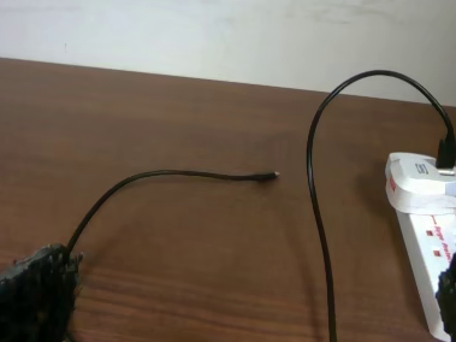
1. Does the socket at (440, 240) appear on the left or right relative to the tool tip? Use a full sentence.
Compared with the jaws, the socket at (440, 240) is off to the right.
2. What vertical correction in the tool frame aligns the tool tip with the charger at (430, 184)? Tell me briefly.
Move the gripper 0.113 metres down.
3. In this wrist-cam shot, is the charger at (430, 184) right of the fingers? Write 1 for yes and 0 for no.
1
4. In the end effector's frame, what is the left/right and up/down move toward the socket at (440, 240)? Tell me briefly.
The gripper should go 0.142 metres right and 0.143 metres down.
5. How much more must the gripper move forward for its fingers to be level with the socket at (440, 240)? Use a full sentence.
The remaining forward travel before the fingers are even with the socket at (440, 240) is 0.175 metres.
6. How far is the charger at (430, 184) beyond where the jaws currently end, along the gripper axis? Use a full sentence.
Along the gripper's pointing direction, the charger at (430, 184) lies ahead of the fingertips by 0.208 metres.
